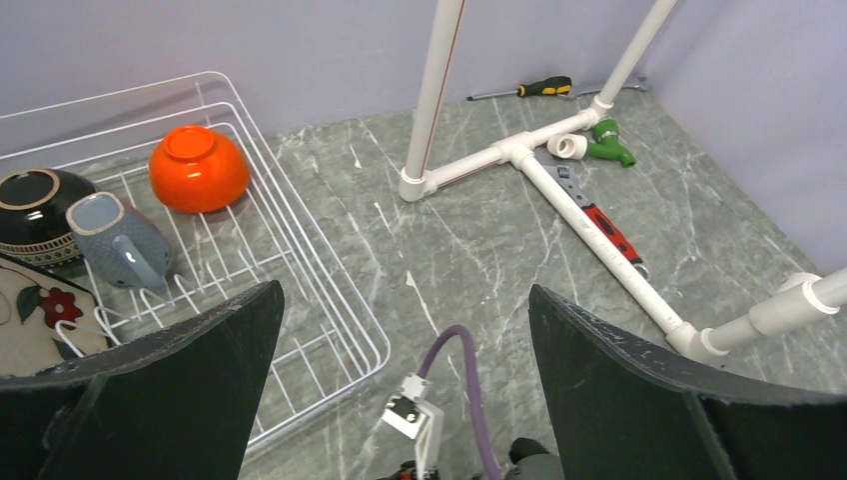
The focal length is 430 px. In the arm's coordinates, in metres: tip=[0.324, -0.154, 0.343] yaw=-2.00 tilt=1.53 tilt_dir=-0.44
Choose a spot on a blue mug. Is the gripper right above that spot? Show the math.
Blue mug: at (125, 247)
Going straight down, the gripper lands at: (359, 462)
Offset right in the image: about -0.227 m
Offset up in the image: about 0.148 m
Image right, in the arm's axes = (cos(yaw), sin(yaw)) = (cos(-2.00), sin(-2.00)) = (-0.416, -0.909)
Image up, in the arm's axes = (-sin(yaw), cos(yaw)) = (0.909, -0.416)
Move = offset right * image right + offset up * image up = -0.227 * (-0.416, -0.909) + 0.148 * (0.909, -0.416) = (0.229, 0.145) m
Target = tip + move = (0.324, -0.154) + (0.229, 0.145) = (0.553, -0.009) m
Length of the move = sqrt(0.229^2 + 0.145^2) = 0.271 m
Lined up (within 0.02 m)? 0.271 >= 0.02, so no
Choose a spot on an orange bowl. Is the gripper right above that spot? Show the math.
Orange bowl: at (198, 165)
Going straight down, the gripper lands at: (359, 462)
Offset right in the image: about -0.206 m
Offset up in the image: about 0.272 m
Image right, in the arm's axes = (cos(yaw), sin(yaw)) = (cos(-2.00), sin(-2.00)) = (-0.416, -0.909)
Image up, in the arm's axes = (-sin(yaw), cos(yaw)) = (0.909, -0.416)
Move = offset right * image right + offset up * image up = -0.206 * (-0.416, -0.909) + 0.272 * (0.909, -0.416) = (0.333, 0.074) m
Target = tip + move = (0.324, -0.154) + (0.333, 0.074) = (0.657, -0.080) m
Length of the move = sqrt(0.333^2 + 0.074^2) = 0.341 m
Lined up (within 0.02 m)? 0.341 >= 0.02, so no
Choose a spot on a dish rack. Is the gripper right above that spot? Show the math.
Dish rack: at (248, 244)
Going straight down, the gripper lands at: (359, 462)
Offset right in the image: about -0.154 m
Offset up in the image: about 0.228 m
Image right, in the arm's axes = (cos(yaw), sin(yaw)) = (cos(-2.00), sin(-2.00)) = (-0.416, -0.909)
Image up, in the arm's axes = (-sin(yaw), cos(yaw)) = (0.909, -0.416)
Move = offset right * image right + offset up * image up = -0.154 * (-0.416, -0.909) + 0.228 * (0.909, -0.416) = (0.271, 0.045) m
Target = tip + move = (0.324, -0.154) + (0.271, 0.045) = (0.595, -0.109) m
Length of the move = sqrt(0.271^2 + 0.045^2) = 0.275 m
Lined up (within 0.02 m)? 0.275 >= 0.02, so no
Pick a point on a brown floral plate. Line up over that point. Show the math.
Brown floral plate: at (42, 300)
Going straight down, the gripper lands at: (359, 462)
Offset right in the image: about -0.282 m
Offset up in the image: about 0.100 m
Image right, in the arm's axes = (cos(yaw), sin(yaw)) = (cos(-2.00), sin(-2.00)) = (-0.416, -0.909)
Image up, in the arm's axes = (-sin(yaw), cos(yaw)) = (0.909, -0.416)
Move = offset right * image right + offset up * image up = -0.282 * (-0.416, -0.909) + 0.100 * (0.909, -0.416) = (0.208, 0.215) m
Target = tip + move = (0.324, -0.154) + (0.208, 0.215) = (0.532, 0.061) m
Length of the move = sqrt(0.208^2 + 0.215^2) = 0.299 m
Lined up to begin with (within 0.02 m)? 0.299 >= 0.02, so no
